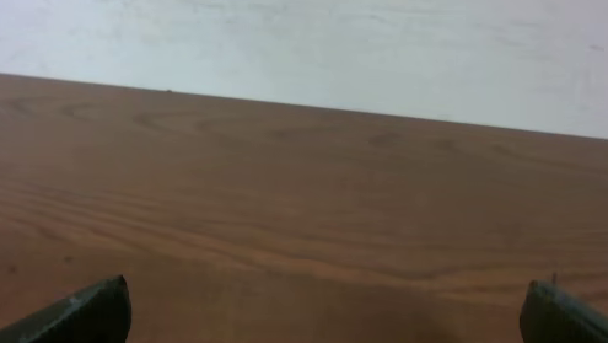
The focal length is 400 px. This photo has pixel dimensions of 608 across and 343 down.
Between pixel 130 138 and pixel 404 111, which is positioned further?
pixel 404 111

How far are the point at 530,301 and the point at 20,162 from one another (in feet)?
1.711

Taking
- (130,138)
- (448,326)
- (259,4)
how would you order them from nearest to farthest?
(448,326)
(130,138)
(259,4)

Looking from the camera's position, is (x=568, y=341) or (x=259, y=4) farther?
(x=259, y=4)

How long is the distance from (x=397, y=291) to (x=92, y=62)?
23.79 inches

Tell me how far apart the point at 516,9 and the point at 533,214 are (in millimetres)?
279

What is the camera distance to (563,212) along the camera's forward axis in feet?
1.342

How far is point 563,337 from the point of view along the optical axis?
3.04 inches

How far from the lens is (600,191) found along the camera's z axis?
44.6cm

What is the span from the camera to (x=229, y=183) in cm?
43.8

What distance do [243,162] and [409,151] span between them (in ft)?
0.694

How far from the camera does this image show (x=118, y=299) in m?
0.094

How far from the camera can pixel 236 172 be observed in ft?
1.494

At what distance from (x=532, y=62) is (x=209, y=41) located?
46.6 cm

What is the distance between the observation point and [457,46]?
0.540 meters

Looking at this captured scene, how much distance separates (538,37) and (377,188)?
0.317m

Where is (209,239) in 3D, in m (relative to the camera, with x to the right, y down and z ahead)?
(-0.084, 0.060, 0.362)

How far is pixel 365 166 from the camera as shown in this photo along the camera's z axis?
0.478 meters

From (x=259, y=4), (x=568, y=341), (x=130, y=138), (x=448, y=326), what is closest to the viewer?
(x=568, y=341)

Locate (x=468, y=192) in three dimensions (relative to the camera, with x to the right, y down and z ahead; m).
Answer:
(0.184, 0.023, 0.436)

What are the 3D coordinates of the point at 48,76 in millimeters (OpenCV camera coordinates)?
(-429, -160, 687)

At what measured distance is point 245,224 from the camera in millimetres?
380

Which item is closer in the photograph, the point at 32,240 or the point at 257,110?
the point at 32,240
